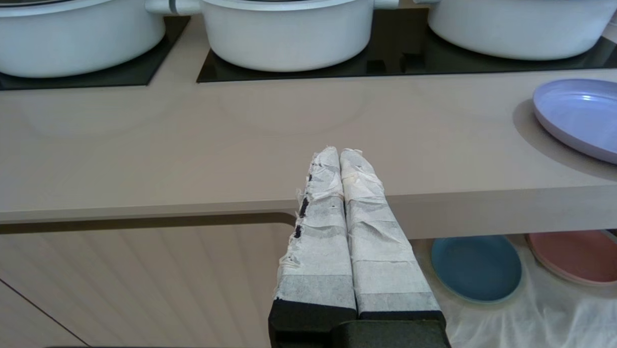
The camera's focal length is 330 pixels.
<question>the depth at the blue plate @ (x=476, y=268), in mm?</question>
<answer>744 millimetres.</answer>
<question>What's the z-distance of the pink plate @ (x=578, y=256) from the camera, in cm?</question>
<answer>Around 75.1 centimetres.</answer>
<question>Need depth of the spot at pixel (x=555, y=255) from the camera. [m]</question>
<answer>Looks like 0.751 metres.</answer>
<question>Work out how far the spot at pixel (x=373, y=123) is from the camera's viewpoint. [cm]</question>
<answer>45.8 centimetres, roughly.</answer>
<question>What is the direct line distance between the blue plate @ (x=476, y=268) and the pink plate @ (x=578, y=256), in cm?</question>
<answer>I get 24.6 centimetres.</answer>
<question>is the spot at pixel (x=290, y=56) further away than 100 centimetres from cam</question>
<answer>No</answer>
